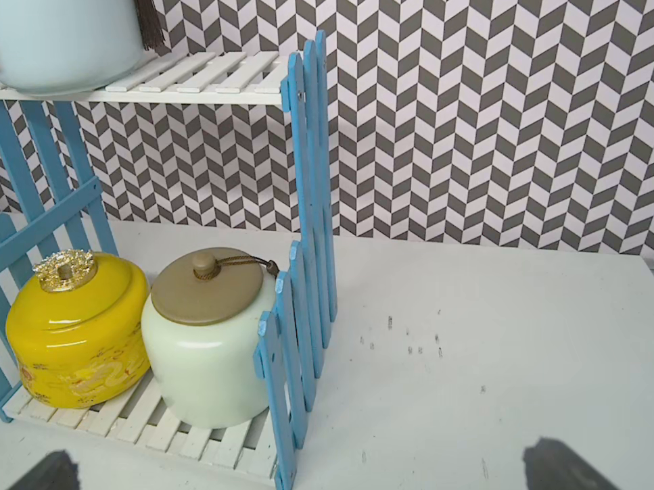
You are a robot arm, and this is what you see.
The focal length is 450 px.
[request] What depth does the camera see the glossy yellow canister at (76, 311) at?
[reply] Maybe 15.3 in.
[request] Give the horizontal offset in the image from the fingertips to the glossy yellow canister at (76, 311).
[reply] It comes to 6.8 in left.
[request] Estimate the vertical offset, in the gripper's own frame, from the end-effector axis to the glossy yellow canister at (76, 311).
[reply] It's 6.5 in down in the gripper's frame.
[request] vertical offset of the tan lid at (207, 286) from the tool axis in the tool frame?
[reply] It's 5.7 in down in the gripper's frame.
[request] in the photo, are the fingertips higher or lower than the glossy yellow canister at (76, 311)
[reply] The fingertips are lower in the photo.
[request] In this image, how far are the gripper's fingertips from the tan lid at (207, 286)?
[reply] 11.6 in.
